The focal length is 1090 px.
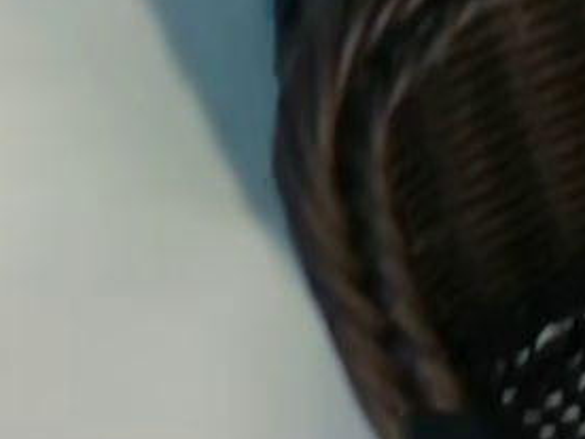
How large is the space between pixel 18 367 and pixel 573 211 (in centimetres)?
16.6

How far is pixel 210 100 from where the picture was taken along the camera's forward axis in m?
0.280

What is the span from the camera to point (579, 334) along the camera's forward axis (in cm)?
34.8

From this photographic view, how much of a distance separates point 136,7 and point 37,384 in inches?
4.37

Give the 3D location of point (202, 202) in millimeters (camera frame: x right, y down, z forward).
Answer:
(-24, -5, 295)

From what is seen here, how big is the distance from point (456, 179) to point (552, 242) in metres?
0.045

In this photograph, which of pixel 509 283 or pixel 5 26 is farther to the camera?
pixel 509 283

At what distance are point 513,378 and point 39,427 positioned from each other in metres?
0.142

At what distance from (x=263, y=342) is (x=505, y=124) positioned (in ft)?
0.309

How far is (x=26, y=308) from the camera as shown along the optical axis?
28.9cm

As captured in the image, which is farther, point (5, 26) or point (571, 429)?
point (571, 429)

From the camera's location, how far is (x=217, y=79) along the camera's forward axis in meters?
0.277

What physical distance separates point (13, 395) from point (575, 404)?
16.8cm

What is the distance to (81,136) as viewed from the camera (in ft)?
0.884

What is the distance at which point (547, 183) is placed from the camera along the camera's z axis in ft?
1.063

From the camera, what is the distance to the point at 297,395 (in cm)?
34.4

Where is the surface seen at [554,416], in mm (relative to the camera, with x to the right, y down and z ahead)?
(79, 59, 348)

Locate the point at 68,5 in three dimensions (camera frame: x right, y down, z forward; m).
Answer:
(-0.052, -0.050, 0.250)

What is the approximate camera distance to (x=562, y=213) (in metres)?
0.332

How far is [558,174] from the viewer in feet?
1.062
